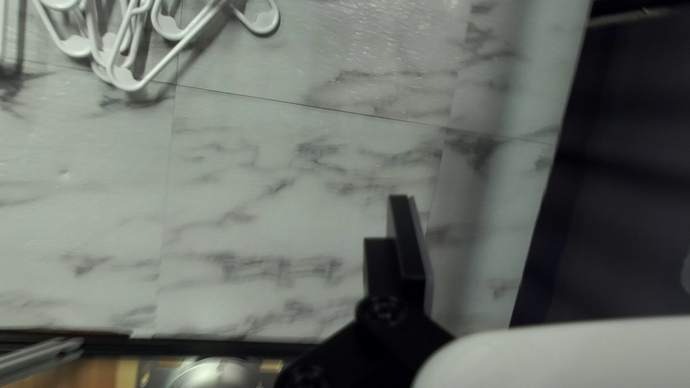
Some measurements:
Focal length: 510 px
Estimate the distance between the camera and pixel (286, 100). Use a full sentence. The image puts pixel (286, 100) at a depth of 60.3 centimetres.
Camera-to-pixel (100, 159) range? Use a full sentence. From where the picture was taken, pixel (100, 159) is about 56.0 centimetres away.
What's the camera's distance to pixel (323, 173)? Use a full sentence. The distance between the lens and pixel (323, 173) is 63.1 centimetres.
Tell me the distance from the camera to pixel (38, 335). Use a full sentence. The range from the camera to pixel (38, 335) is 57.3 centimetres.
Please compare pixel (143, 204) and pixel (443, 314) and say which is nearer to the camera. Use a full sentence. In the comparison between pixel (143, 204) and pixel (443, 314), the closer to the camera is pixel (143, 204).
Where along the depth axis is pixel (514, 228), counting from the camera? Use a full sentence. The distance between the lens and pixel (514, 228) is 71.9 centimetres.
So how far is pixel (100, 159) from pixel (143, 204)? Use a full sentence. Measured in 3D, the distance from pixel (100, 159) to pixel (143, 204) is 6.6 centimetres.
